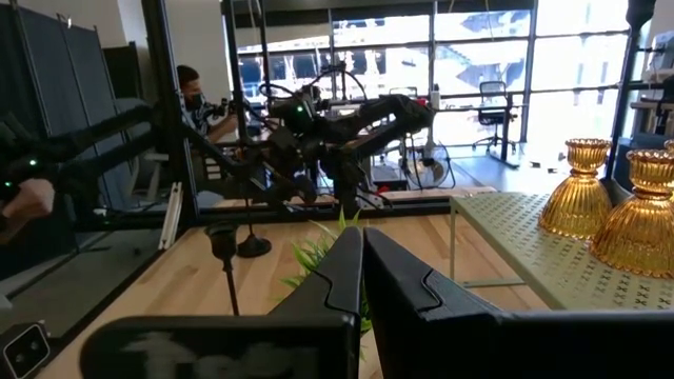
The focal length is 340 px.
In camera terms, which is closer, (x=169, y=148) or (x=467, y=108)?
(x=169, y=148)

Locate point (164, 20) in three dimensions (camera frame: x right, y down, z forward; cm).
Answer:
(-34.1, -33.5, 67.9)

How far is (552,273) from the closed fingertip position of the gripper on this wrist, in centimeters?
22.7

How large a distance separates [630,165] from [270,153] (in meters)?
0.527

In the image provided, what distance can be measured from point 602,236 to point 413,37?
4260 millimetres

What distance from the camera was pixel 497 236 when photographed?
0.338 metres

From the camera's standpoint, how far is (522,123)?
4.179 metres

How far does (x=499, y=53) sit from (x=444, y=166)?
1701mm

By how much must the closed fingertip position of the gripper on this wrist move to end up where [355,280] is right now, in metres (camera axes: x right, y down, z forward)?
(-0.007, 0.001, -0.038)

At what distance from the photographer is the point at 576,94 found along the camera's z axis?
4.057 metres

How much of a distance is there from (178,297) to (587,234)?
1.721 feet

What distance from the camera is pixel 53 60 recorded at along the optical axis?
240.3 cm

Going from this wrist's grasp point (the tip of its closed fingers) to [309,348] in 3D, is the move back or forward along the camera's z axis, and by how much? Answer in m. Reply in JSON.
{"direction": "back", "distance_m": 0.075}

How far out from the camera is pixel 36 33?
2.290 metres

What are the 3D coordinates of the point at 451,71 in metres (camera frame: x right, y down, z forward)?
(1.378, -1.413, 4.122)

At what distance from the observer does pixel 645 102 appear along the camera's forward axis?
3.077 m

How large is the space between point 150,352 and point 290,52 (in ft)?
14.721

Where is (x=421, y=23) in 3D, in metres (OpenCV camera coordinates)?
(1.008, -1.949, 4.049)

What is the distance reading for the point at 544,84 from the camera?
4.071m

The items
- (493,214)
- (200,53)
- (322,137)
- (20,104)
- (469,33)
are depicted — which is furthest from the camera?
(469,33)

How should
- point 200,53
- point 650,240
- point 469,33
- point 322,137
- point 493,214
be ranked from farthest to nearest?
point 469,33 → point 200,53 → point 322,137 → point 493,214 → point 650,240

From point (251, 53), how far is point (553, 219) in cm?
439.6

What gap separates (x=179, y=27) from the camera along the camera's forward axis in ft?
11.118

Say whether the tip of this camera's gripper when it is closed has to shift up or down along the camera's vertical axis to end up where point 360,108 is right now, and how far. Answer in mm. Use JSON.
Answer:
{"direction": "up", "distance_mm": 195}

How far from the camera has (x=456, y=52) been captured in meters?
4.092

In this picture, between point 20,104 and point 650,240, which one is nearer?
point 650,240

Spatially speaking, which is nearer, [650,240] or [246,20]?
[650,240]
